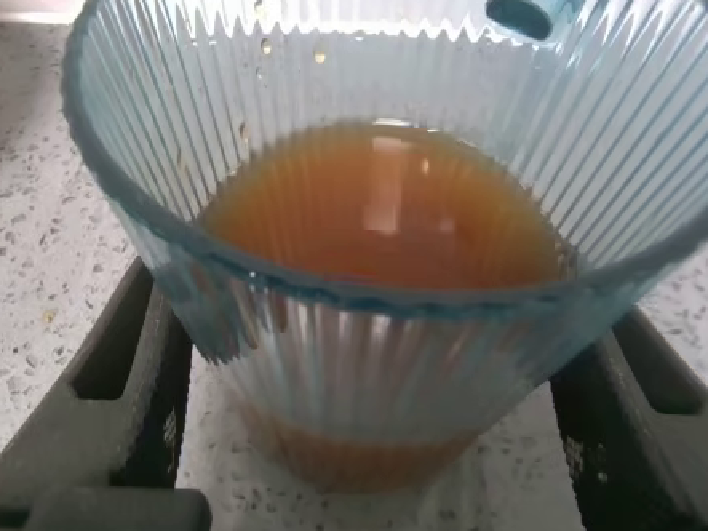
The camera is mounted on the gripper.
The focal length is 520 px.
Operator: How far is the point at <254, 480> from where the picture was taken, in centimeters?
Robot: 13.7 centimetres
Operator: Work out how far the point at <363, 493> is from the camera's viewpoint. Answer in centimeters.
Robot: 13.4 centimetres
Operator: Straight-line distance, the point at <336, 514> to the point at <254, 480>, in centimeters?
Robot: 2.3 centimetres
Operator: What depth does the camera see the point at <336, 514> at, in centimeters?
Robot: 13.4 centimetres
Operator: How far does the point at <414, 527> lie from the point of view of this shot, in centimeters?
Robot: 13.4 centimetres
